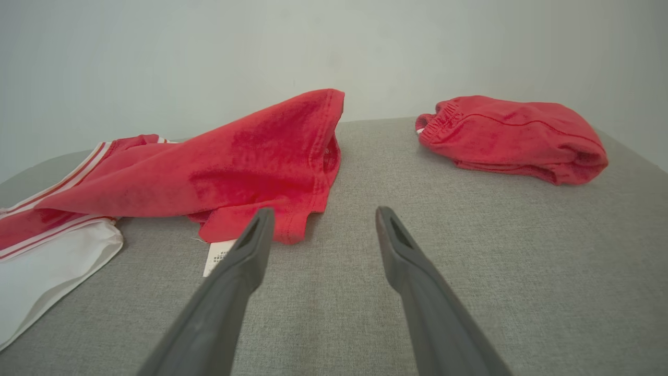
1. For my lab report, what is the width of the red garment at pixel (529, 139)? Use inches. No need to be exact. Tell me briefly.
The physical width of the red garment at pixel (529, 139) comes out to 3 in.
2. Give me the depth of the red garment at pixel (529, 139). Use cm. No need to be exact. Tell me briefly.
In this image, the depth of the red garment at pixel (529, 139) is roughly 22 cm.
